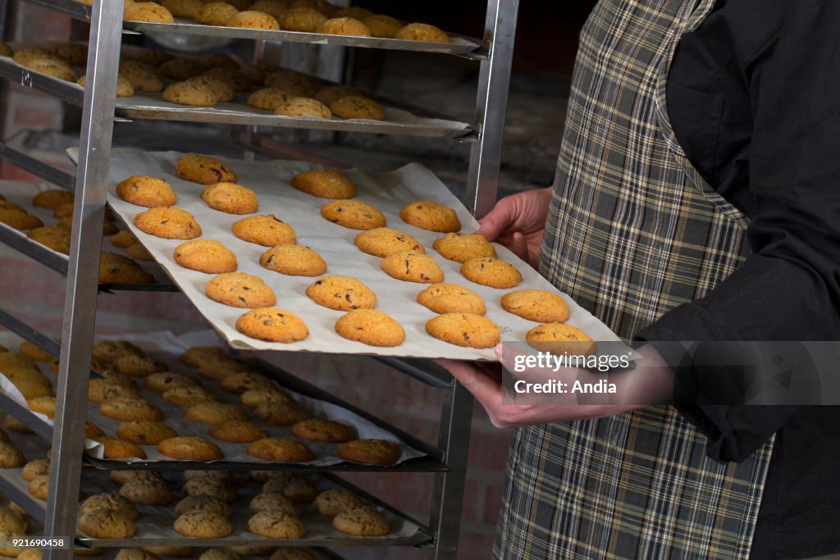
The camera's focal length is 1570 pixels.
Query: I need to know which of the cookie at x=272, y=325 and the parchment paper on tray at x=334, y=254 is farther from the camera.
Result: The parchment paper on tray is farther.
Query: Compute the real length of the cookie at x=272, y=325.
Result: It's 0.06 m long.
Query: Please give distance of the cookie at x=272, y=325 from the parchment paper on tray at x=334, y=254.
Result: Just about 0.24 m.
